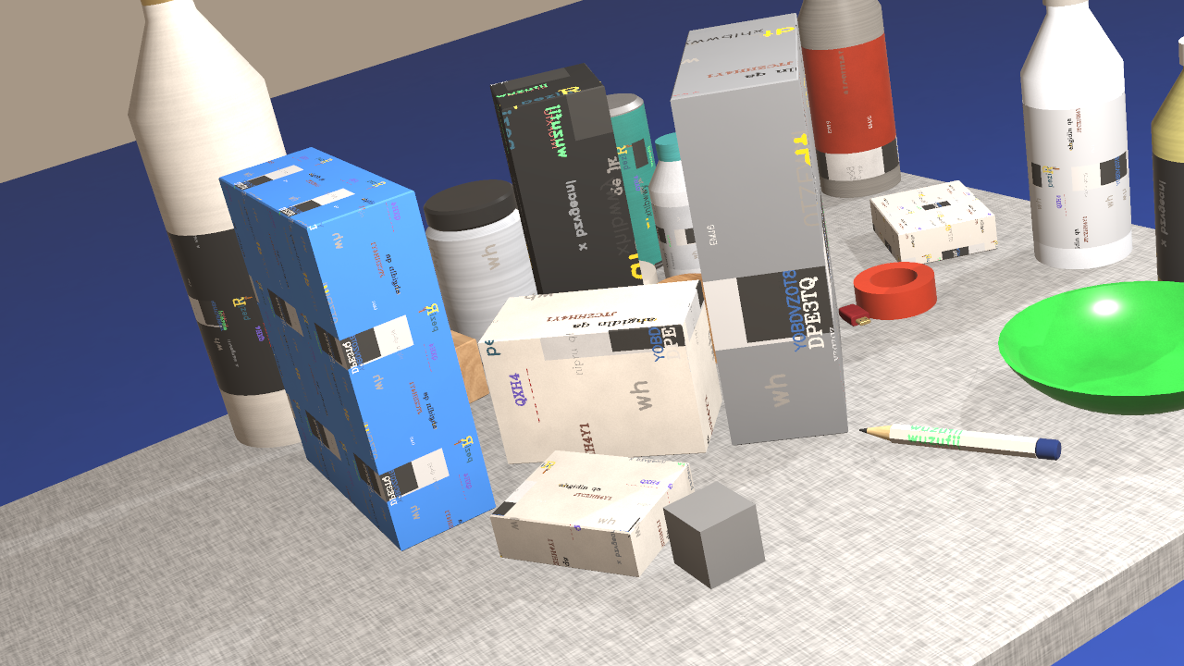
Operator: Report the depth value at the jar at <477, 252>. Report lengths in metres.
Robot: about 0.971m
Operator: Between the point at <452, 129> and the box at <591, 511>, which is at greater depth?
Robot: the point at <452, 129>
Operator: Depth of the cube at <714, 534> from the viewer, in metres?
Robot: about 0.701m
